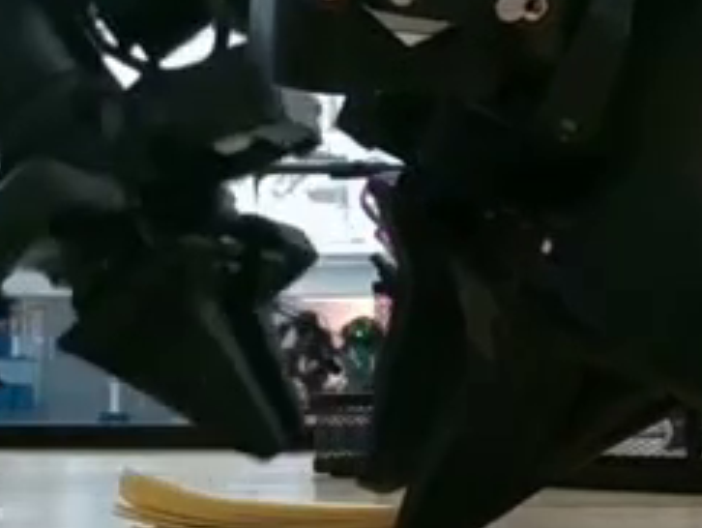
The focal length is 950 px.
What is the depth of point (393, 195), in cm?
23.3
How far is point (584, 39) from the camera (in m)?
0.17
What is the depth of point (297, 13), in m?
0.16
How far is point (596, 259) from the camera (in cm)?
13.6
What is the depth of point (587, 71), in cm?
17.1
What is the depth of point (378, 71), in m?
0.17
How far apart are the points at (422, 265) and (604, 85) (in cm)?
7.0
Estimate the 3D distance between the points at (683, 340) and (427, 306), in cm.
11.4
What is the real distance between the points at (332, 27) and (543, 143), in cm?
4.4
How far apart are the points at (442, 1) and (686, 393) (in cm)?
7.0
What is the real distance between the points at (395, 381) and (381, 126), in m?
0.07
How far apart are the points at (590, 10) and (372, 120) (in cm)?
9.3
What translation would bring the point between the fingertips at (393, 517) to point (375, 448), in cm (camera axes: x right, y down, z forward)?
-0.4, -1.6, 0.6
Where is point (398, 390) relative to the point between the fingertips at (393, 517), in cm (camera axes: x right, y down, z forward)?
0.2, -3.0, 0.5
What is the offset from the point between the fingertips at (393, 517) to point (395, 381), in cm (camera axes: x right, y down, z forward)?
0.1, -3.3, 0.4
